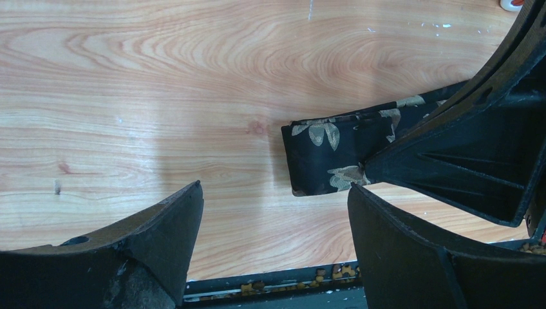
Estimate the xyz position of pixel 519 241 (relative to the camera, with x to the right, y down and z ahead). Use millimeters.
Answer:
(263, 92, 300)

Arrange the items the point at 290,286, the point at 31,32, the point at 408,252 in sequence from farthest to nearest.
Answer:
the point at 290,286, the point at 31,32, the point at 408,252

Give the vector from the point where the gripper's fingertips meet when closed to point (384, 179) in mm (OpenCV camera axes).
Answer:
(69, -3, 25)

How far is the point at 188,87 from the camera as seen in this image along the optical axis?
197mm

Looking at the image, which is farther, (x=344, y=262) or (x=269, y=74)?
(x=344, y=262)

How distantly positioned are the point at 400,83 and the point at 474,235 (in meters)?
0.177

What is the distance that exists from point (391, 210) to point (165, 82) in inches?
6.50

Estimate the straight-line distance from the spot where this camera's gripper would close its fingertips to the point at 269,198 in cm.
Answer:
7.2

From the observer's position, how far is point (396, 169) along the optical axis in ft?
0.546

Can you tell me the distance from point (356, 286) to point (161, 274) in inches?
8.13

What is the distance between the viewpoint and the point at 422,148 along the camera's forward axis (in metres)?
0.151

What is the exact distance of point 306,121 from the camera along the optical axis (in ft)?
0.633

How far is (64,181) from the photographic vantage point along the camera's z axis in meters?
0.181

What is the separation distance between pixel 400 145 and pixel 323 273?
14.0cm

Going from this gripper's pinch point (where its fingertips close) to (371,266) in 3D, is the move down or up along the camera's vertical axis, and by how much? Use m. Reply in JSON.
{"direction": "down", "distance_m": 0.027}

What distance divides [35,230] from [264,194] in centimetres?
15.4

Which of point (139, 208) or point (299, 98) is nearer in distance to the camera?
point (139, 208)

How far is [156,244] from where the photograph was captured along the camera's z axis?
90 millimetres

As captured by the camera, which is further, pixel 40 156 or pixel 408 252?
pixel 40 156

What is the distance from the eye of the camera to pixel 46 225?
0.181m

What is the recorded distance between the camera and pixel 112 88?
0.184 metres

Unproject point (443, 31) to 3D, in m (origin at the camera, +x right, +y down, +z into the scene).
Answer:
(0.150, -0.113, 0.249)

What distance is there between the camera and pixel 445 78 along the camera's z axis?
0.835 ft

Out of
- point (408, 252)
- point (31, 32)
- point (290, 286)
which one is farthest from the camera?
point (290, 286)

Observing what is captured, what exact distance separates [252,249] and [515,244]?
29.0 centimetres

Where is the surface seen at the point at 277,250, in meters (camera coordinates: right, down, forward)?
(0.000, 0.076, 0.226)

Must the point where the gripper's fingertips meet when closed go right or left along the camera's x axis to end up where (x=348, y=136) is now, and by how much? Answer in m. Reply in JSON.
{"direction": "right", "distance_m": 0.047}
